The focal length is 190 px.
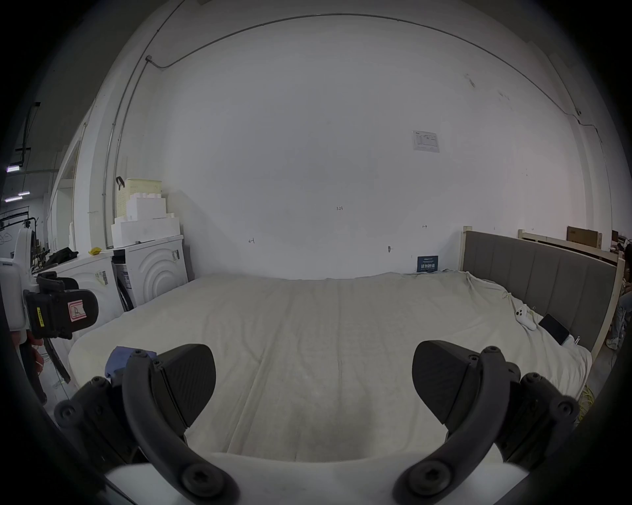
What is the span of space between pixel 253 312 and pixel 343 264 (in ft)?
2.364

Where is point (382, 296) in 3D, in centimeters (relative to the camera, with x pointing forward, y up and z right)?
(88.6, -21.6, 33.1)

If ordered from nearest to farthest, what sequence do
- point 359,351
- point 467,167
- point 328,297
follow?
point 359,351, point 328,297, point 467,167

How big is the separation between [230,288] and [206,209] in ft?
2.412

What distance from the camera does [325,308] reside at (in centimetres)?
80.2

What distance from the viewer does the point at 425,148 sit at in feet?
3.550

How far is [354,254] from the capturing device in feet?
4.177

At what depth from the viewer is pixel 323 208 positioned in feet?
4.075

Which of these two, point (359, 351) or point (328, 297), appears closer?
point (359, 351)

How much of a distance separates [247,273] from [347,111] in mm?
1438

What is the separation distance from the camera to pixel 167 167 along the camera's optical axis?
1289 mm

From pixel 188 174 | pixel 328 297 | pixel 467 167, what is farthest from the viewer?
pixel 188 174

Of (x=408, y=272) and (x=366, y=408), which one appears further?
(x=408, y=272)

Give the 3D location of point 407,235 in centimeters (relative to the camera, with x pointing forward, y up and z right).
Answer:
(121.4, 12.0, 64.2)

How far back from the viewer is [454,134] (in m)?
1.017

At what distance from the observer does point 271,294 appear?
971mm

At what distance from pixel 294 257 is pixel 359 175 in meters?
0.732

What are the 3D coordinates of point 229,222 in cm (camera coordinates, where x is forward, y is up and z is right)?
(132.7, 23.7, -66.4)

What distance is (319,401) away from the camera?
34.3 centimetres

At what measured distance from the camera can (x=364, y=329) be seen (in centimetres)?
62.6

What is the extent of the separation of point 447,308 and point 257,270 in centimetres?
123.6

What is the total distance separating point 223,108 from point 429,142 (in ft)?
5.567

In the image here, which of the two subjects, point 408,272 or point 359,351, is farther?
point 408,272
